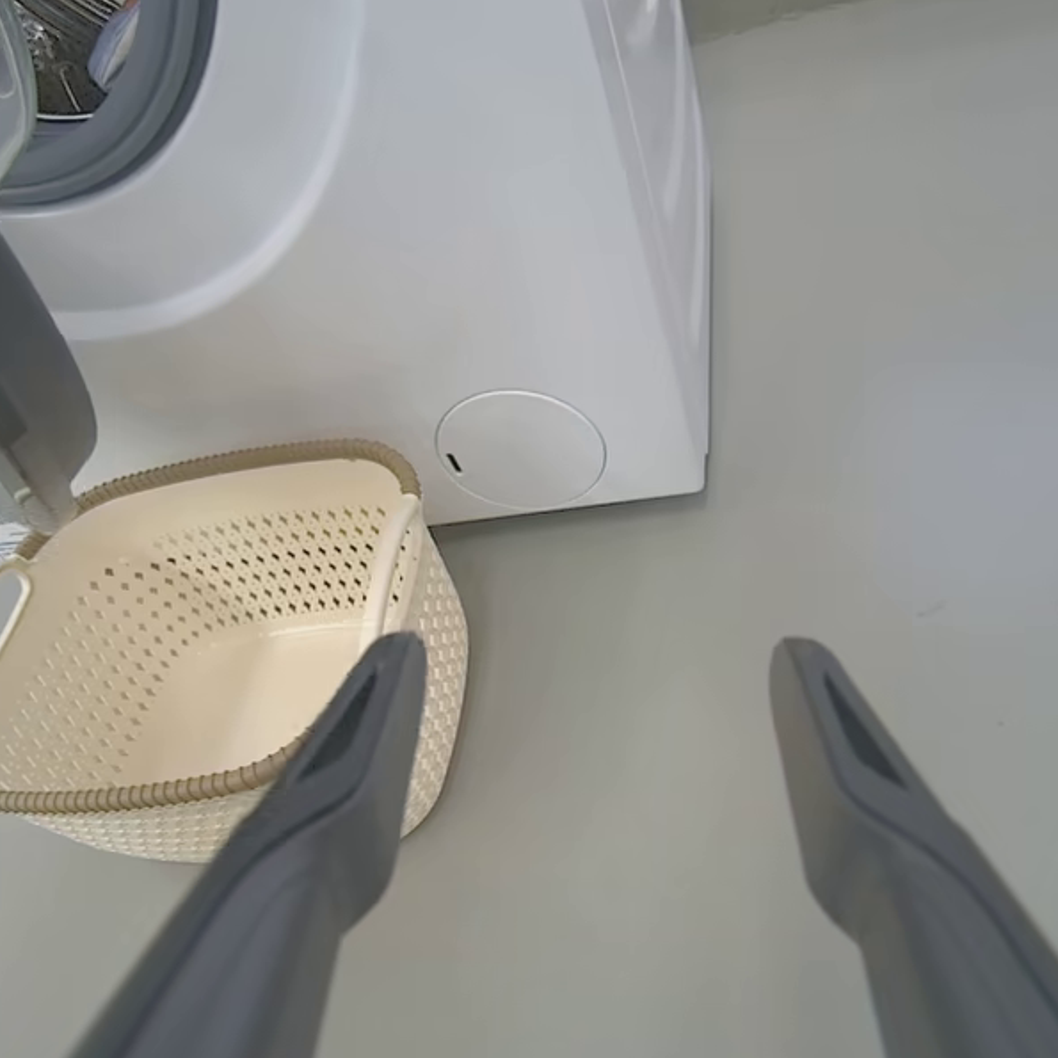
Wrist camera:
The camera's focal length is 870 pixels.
where is the grey gasket relative to the camera? answer as x, y, z in inches, using x right, y down, z forward.
(-6.9, -8.1, 15.4)
Taking the camera as the origin, where is the washer? Express it as x, y, z in inches along x right, y down, z forward.
(-1.1, -6.4, 15.3)
